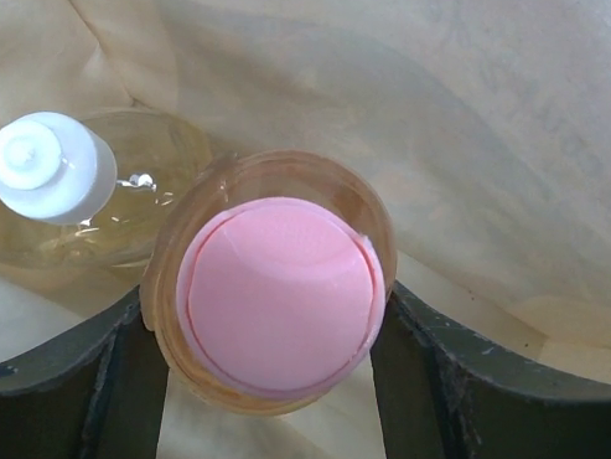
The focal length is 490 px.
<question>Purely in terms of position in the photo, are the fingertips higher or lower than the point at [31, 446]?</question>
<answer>Higher</answer>
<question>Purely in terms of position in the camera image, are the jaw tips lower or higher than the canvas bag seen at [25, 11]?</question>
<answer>Lower</answer>
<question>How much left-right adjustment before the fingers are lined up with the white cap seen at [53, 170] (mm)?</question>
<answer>Left by 56mm</answer>
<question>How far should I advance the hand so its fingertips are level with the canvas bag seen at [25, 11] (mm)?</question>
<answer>87mm</answer>
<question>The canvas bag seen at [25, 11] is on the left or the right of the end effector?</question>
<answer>Left</answer>
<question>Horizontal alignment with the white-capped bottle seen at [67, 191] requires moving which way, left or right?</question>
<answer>Left</answer>
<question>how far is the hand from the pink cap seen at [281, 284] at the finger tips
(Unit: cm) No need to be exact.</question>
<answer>5cm</answer>
